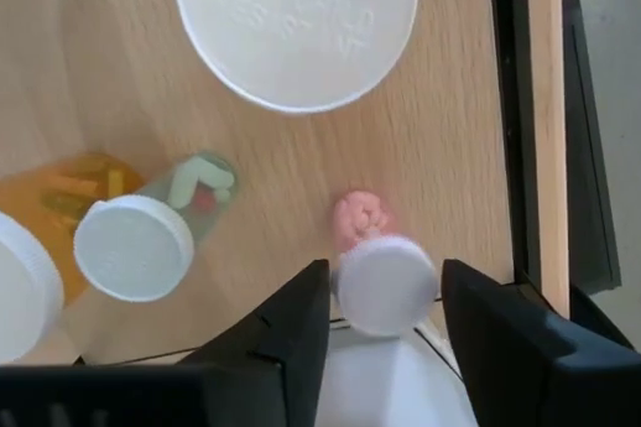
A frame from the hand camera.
> Does moving the small pink bottle at pixel 379,271 a short way to the left in the image take it farther from the green bottle at pixel 150,234?
no
> Sorting the image centre and the green bottle at pixel 150,234 by x descending, which comes first, the object or the centre?
the centre
> Would cropping away the right half of this picture keep the orange bottle at pixel 20,260 in view?
yes
> Coming at the orange bottle at pixel 20,260 from the side opposite the gripper: is that from the right or left in the image?
left
